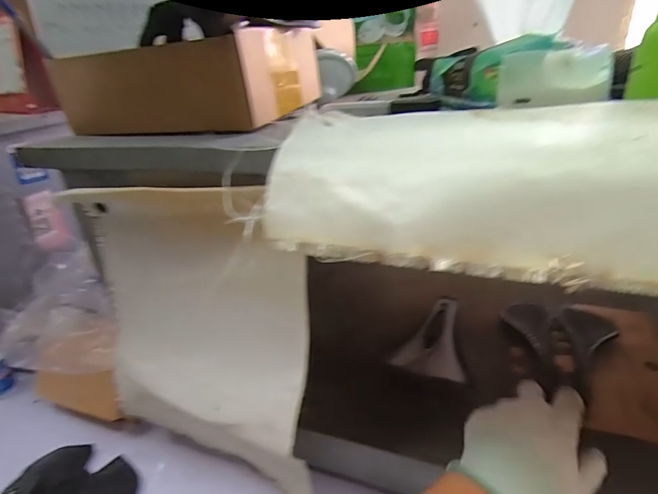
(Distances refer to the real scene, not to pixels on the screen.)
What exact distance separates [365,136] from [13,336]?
1.872 ft

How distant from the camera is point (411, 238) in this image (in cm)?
23.0

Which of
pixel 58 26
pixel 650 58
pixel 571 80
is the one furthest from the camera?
pixel 58 26

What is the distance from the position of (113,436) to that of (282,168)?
1.795ft

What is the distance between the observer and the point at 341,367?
52.7 centimetres

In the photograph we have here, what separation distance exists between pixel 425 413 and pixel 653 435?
24.5cm

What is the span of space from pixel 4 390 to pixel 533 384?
842mm

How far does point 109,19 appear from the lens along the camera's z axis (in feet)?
2.244

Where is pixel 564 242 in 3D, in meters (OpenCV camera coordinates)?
(0.129, -0.002, 0.211)

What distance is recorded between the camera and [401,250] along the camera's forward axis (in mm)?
231

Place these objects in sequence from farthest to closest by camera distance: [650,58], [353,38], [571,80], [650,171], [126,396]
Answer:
[353,38] > [126,396] > [571,80] > [650,58] > [650,171]

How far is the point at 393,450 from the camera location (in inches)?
19.48

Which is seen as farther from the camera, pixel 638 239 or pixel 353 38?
pixel 353 38

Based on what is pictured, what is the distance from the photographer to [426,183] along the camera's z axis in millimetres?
235

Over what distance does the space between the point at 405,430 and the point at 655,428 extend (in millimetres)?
274

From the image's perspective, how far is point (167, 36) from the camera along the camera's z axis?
35.2cm

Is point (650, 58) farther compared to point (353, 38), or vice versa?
point (353, 38)

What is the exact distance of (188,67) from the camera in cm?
34.4

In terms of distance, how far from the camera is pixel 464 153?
0.801 ft

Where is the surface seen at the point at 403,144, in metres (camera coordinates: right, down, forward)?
(0.051, -0.070, 0.264)

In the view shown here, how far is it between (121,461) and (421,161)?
57.5cm

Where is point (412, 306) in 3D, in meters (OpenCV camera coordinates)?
(0.138, 0.098, 0.638)

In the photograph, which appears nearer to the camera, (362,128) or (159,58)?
(362,128)
